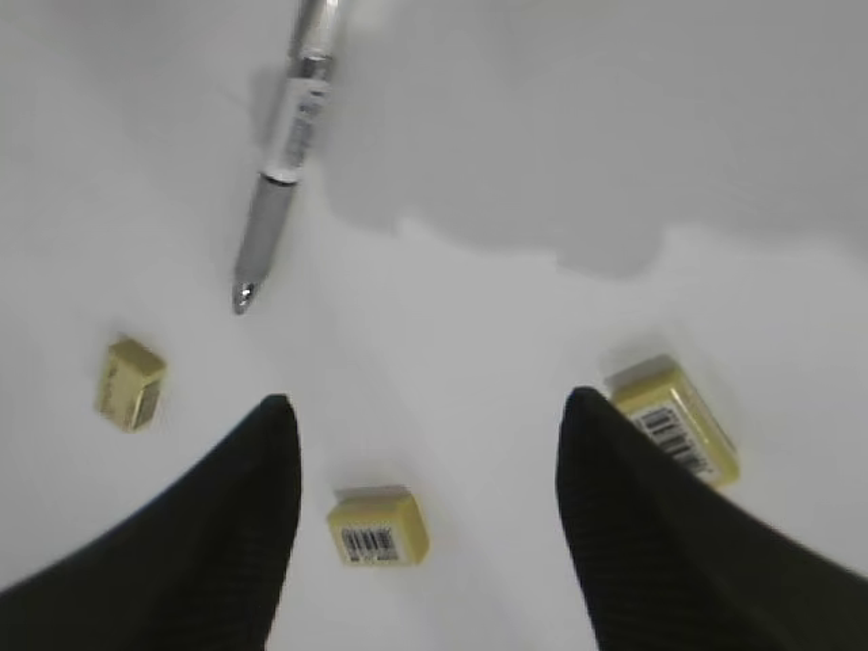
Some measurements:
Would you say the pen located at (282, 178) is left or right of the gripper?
left
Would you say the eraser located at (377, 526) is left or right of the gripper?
left
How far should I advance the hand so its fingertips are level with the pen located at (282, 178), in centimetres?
approximately 11 cm
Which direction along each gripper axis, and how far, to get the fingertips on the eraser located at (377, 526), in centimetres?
left: 2 cm, down: 9 cm, forward: 8 cm
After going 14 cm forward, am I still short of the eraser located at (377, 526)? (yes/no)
no
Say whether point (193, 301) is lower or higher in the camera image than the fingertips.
higher
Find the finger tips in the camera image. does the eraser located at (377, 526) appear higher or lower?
lower
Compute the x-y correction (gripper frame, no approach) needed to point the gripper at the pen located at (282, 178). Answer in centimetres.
left: 5 cm, up: 2 cm
